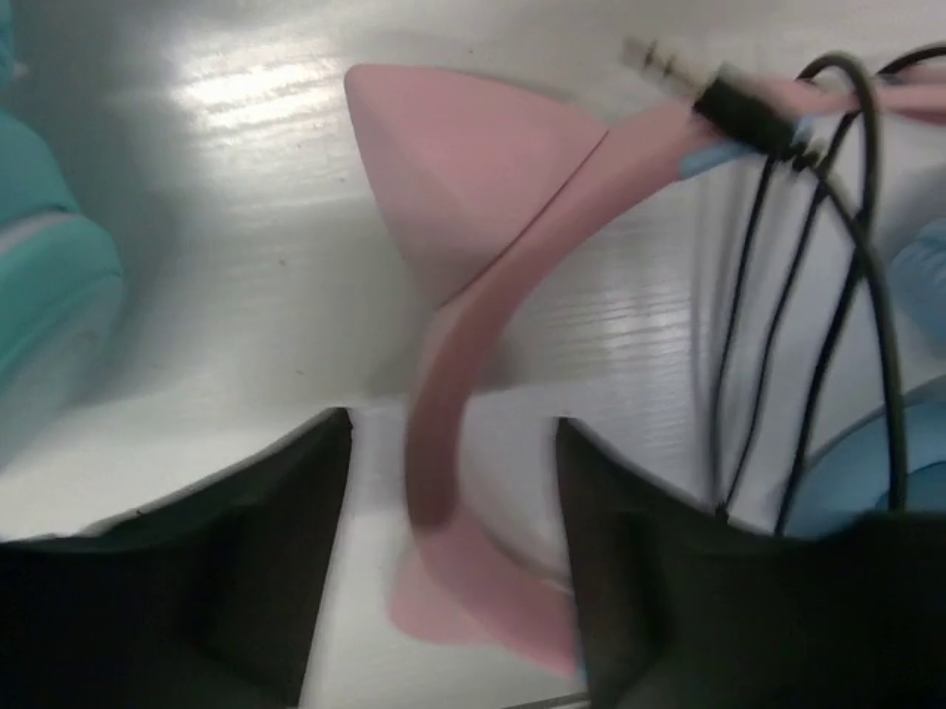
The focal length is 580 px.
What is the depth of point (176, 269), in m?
0.14
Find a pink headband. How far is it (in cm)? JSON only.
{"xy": [494, 177], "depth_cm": 13.5}
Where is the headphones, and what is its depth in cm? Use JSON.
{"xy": [61, 266], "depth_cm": 9.9}
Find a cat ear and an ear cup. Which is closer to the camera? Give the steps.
Cat ear: pixel (467, 155), depth ~ 13.3 cm
Ear cup: pixel (846, 483), depth ~ 17.6 cm
Compare the depths: 13.3 < 17.6
Closer to the camera: cat ear
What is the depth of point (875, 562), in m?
0.03
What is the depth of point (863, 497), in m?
0.17
